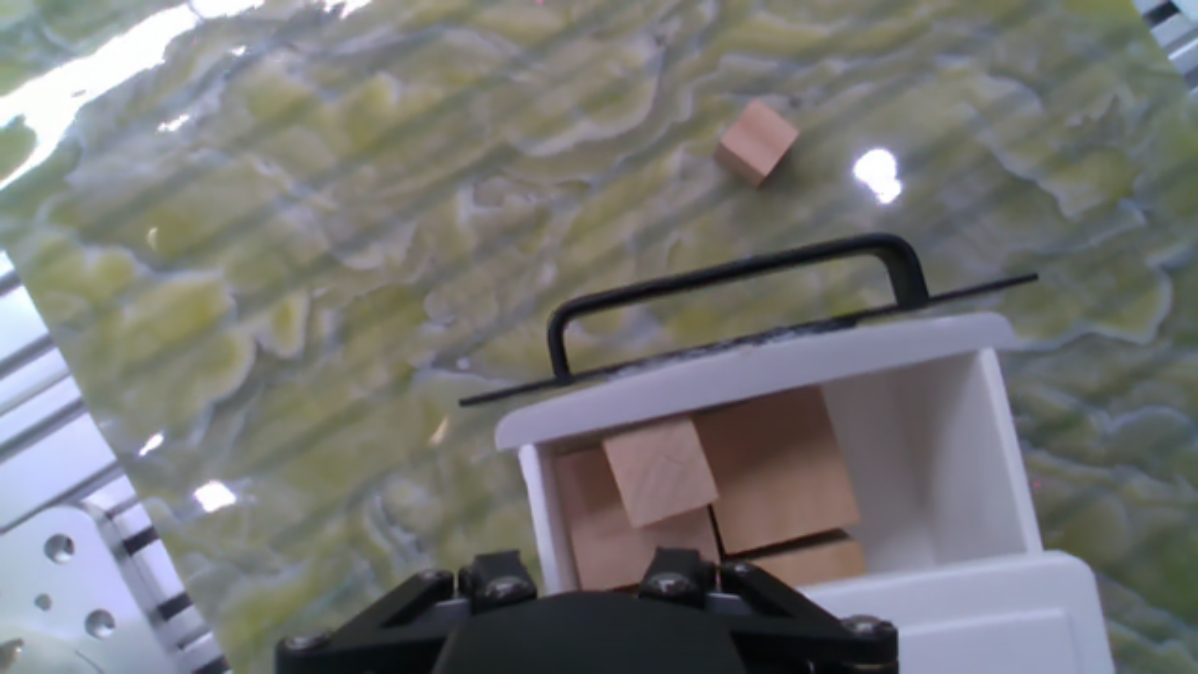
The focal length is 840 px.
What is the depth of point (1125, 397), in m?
0.455
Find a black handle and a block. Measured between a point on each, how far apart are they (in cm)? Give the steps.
Black handle: pixel (888, 246), depth ≈ 32.7 cm
Block: pixel (656, 452), depth ≈ 30.0 cm
Offset across the image ≈ 11.9 cm
Depth offset = 32.7 - 30.0 = 2.7 cm
Distance = √(offset across the image² + depth offset²) = √(11.9² + 2.7²) = 12.2 cm
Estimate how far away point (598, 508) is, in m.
0.327
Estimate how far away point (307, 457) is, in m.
0.459
